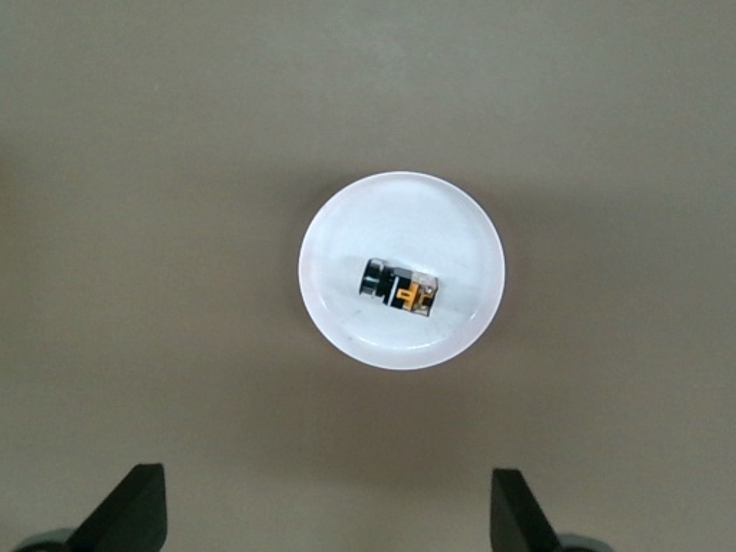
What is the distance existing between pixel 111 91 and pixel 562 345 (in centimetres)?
47.5

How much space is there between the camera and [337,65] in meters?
0.474

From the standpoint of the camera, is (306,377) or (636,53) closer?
(636,53)

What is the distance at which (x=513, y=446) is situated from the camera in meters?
0.557

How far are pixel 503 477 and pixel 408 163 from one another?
1.256 feet

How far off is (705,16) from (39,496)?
32.05 inches

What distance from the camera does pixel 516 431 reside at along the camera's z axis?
55.3 centimetres

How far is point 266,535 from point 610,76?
0.574 m

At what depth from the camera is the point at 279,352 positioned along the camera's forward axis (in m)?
0.554

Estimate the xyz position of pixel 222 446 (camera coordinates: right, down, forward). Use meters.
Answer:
(-0.155, 0.181, 0.590)

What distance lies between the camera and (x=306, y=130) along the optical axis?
49.2cm

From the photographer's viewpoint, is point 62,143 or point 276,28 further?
point 62,143

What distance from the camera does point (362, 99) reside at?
1.575ft

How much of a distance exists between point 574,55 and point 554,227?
5.68 inches

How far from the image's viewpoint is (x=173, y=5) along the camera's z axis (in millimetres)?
472

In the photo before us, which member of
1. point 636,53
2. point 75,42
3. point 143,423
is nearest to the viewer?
point 636,53

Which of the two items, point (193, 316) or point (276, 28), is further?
point (193, 316)

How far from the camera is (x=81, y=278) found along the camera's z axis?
55.0 centimetres

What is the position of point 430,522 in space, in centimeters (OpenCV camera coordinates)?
(6.7, 26.4, 59.1)

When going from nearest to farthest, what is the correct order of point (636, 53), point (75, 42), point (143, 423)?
1. point (636, 53)
2. point (75, 42)
3. point (143, 423)

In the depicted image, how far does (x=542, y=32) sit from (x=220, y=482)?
0.542 m

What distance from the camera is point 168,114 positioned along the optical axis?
1.635 ft

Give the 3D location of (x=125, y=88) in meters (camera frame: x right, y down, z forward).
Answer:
(-0.216, -0.167, 0.495)
